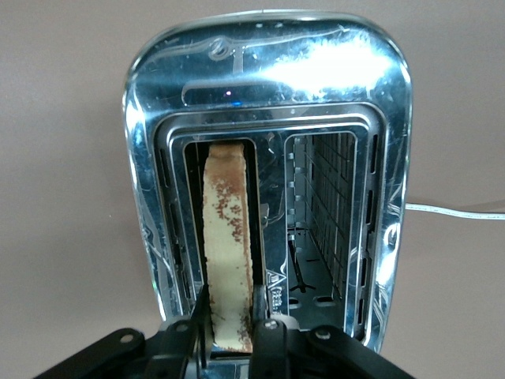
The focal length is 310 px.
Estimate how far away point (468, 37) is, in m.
0.306
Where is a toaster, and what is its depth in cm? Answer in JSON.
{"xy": [308, 87], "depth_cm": 14.6}
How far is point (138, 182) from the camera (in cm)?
16.4
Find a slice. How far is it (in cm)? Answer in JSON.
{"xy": [225, 181], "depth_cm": 13.3}
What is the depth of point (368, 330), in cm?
20.3
